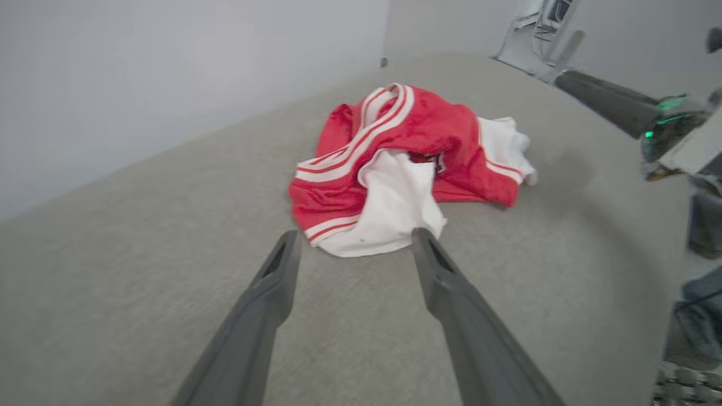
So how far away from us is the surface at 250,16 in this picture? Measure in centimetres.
roughly 37.0 centimetres

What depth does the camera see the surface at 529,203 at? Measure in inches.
roughly 10.9 inches

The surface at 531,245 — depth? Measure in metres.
roughly 0.247 metres

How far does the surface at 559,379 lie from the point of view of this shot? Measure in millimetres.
roughly 188 millimetres

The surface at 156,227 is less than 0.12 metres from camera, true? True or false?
false

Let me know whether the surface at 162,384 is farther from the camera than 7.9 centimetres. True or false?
true

